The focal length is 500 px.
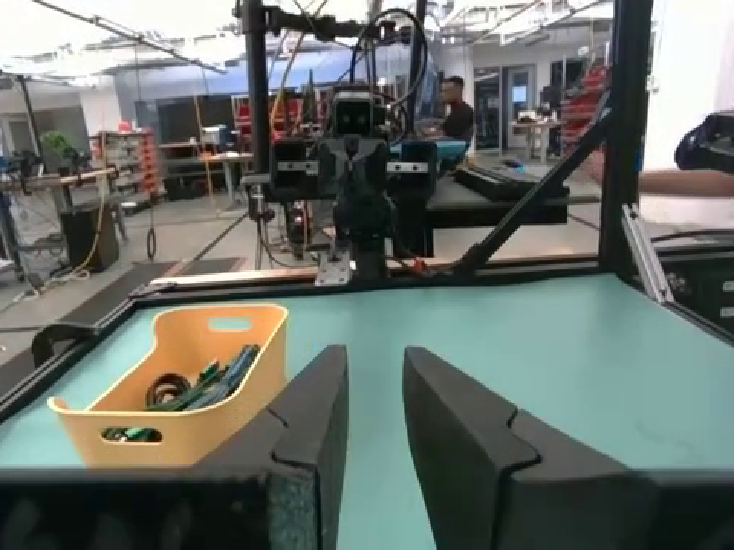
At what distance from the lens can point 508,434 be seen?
2.68 inches

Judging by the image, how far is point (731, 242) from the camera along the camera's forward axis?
70.3 cm

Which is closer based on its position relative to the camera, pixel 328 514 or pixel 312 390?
pixel 328 514

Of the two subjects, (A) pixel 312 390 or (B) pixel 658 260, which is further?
(B) pixel 658 260

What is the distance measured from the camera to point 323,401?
0.250ft

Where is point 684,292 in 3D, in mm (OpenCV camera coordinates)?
(416, 23, 678)

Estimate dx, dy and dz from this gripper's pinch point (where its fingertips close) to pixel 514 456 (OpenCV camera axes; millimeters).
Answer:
(16, 2, -48)

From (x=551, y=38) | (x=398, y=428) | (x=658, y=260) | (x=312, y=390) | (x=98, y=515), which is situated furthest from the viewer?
(x=551, y=38)

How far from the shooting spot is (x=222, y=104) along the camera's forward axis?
4406 mm

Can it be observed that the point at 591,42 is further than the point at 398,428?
Yes

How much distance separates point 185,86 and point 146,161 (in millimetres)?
778

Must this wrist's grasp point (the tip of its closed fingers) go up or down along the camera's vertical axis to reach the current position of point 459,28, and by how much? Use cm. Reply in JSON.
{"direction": "up", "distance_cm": 211.2}

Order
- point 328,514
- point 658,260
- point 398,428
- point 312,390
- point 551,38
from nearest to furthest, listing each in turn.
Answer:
point 328,514 → point 312,390 → point 398,428 → point 658,260 → point 551,38

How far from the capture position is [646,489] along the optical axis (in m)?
0.038

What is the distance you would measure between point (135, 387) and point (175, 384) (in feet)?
0.111

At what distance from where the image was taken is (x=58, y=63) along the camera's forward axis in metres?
4.192

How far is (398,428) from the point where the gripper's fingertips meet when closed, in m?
0.325

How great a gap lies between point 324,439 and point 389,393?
1.343 ft

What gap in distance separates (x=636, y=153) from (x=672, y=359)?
1.085 feet

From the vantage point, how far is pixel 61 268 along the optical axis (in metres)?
3.251

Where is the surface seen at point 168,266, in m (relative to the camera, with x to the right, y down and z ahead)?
(-1.249, -0.053, 3.034)

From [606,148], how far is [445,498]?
0.736 m

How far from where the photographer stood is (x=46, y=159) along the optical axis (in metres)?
3.981

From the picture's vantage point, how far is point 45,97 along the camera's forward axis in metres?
4.247

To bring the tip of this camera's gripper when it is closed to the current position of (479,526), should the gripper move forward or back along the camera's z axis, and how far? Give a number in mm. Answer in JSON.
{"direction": "back", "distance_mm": 44}

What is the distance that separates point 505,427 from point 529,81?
16.127 ft

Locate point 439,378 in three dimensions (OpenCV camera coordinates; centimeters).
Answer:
(1.3, 1.8, 8.8)
